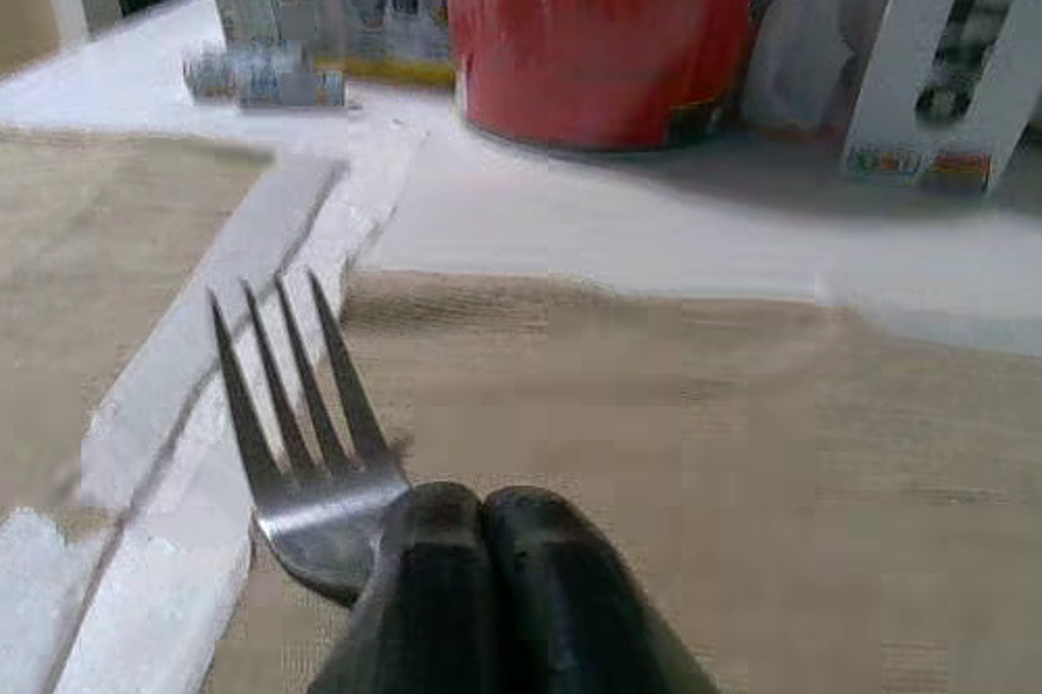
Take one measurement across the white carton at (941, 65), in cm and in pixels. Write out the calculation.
Actual size ≈ 4.8 cm
Endpoints: (875, 43), (1037, 97)
Apparent size = sqrt((1037 - 875)^2 + (97 - 43)^2) = 171 px
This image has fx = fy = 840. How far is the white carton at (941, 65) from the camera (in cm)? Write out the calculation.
Depth = focal length * actual size / apparent size = 840 * 4.8 / 171 = 23.6 cm
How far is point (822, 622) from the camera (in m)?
0.121
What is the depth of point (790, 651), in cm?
11.6
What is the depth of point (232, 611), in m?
0.122
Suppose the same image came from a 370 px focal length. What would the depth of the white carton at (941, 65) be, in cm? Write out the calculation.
Depth = focal length * actual size / apparent size = 370 * 4.8 / 171 = 10.4 cm
